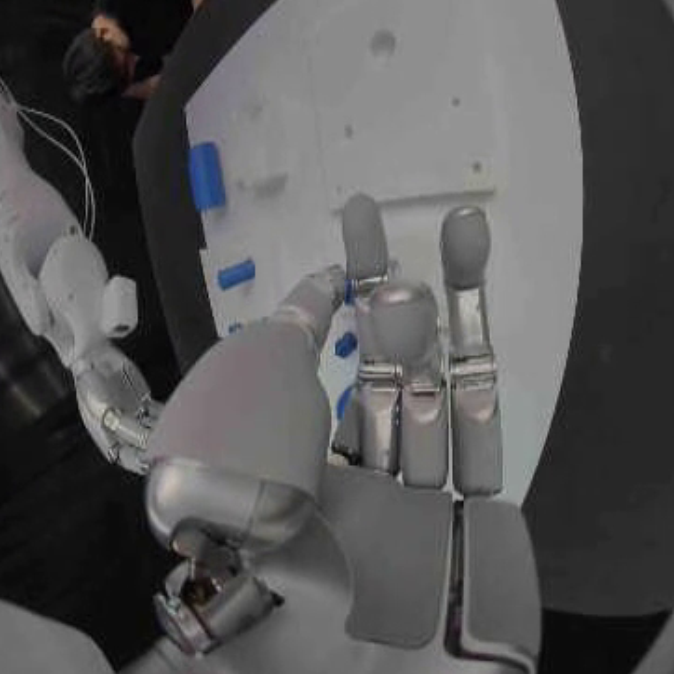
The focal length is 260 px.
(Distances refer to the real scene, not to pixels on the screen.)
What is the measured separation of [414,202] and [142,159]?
59.1cm

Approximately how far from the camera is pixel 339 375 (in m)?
0.232

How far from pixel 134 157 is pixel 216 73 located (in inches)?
17.28

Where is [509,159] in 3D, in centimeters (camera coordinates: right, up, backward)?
(9.4, 7.3, -10.6)

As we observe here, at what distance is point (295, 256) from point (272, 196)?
1.94 inches

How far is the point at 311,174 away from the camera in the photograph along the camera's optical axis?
180mm

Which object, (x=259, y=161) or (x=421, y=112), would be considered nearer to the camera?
(x=421, y=112)

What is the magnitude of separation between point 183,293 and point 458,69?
47.8 cm

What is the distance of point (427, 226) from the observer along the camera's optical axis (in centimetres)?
14.4

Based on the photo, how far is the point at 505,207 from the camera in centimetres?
11.6

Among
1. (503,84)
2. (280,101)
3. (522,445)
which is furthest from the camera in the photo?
(280,101)

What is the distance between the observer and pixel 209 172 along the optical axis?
0.743ft

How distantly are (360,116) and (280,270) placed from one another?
0.131 m

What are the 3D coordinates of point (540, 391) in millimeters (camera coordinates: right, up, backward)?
(128, -29, -131)

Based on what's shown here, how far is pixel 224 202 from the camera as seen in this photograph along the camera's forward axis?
0.827ft

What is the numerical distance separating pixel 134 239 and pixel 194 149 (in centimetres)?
53.4

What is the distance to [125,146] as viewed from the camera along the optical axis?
0.469m

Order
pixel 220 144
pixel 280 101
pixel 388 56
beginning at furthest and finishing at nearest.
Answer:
1. pixel 220 144
2. pixel 280 101
3. pixel 388 56

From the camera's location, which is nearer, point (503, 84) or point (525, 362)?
point (503, 84)

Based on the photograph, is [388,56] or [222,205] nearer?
[388,56]

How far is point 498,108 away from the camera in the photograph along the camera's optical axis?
0.325 feet

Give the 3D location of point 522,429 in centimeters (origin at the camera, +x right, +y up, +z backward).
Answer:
(12.5, -5.1, -14.4)

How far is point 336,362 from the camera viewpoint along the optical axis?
23.0cm
